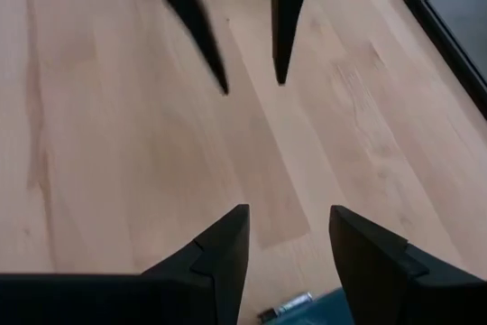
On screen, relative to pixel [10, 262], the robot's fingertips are higher.
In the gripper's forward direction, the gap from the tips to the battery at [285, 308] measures 3 in.
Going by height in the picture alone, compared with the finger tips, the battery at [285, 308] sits lower.
